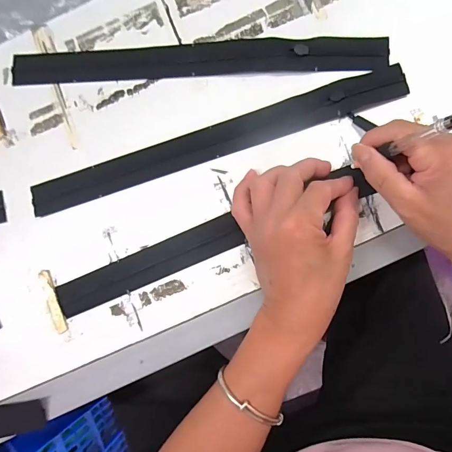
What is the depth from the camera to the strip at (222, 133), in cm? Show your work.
Edges: (32, 202), (405, 78)
Physical size across the view ≈ 35.8 cm
Size in the image = √((405 − 32)² + (202 − 78)²) = 393 px
Focal length ≈ 350 px
Depth = focal length × physical size ÷ size in the image = 350 × 35.8 ÷ 393 = 31.9 cm
